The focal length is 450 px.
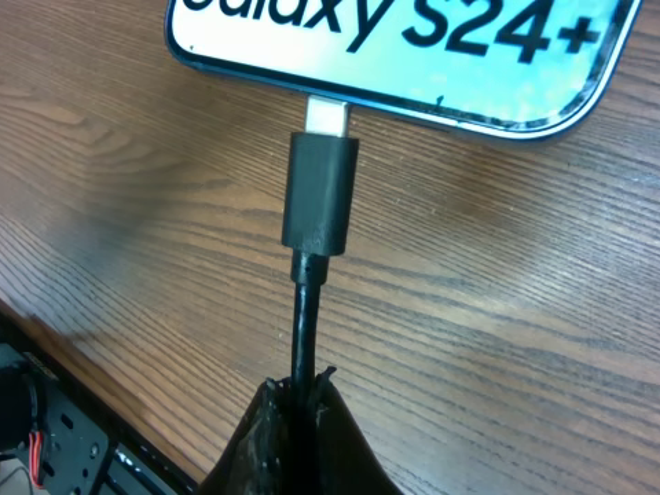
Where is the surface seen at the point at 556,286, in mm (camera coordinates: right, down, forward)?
(118, 21, 238)

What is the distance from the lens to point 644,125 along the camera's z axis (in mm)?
232

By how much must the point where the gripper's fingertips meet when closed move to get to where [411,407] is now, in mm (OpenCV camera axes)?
(51, 58, 164)

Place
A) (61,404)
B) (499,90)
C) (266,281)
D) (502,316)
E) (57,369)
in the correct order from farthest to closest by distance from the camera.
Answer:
(57,369), (61,404), (266,281), (502,316), (499,90)

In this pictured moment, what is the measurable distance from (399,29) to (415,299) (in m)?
0.213

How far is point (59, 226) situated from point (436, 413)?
14.24 inches

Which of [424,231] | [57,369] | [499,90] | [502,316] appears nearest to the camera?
[499,90]

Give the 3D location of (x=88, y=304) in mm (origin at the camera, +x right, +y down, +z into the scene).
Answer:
(-207, 49, 373)

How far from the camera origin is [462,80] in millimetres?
63

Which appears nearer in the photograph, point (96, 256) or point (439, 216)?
point (439, 216)

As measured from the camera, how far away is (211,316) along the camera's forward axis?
32.1 cm

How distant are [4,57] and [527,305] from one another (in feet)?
1.874

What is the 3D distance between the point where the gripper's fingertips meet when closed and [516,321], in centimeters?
18.2

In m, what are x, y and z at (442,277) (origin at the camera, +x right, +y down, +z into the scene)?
(0.065, 0.017, 0.261)

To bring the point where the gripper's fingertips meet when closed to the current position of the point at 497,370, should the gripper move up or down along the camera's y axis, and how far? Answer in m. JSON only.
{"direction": "down", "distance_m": 0.032}

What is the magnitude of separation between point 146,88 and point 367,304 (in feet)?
0.881

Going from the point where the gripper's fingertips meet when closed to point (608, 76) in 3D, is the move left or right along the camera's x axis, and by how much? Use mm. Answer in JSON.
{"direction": "right", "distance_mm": 39}

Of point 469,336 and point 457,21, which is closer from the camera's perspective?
point 457,21

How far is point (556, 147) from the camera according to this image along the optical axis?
246mm

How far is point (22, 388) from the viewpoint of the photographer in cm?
32.8

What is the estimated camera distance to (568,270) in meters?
0.237

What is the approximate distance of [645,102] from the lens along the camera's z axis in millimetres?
233

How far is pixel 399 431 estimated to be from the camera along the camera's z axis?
26.0cm

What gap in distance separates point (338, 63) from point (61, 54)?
480mm

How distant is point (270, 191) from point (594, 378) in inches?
8.70

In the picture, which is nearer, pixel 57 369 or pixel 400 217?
pixel 400 217

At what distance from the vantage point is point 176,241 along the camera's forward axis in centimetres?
34.2
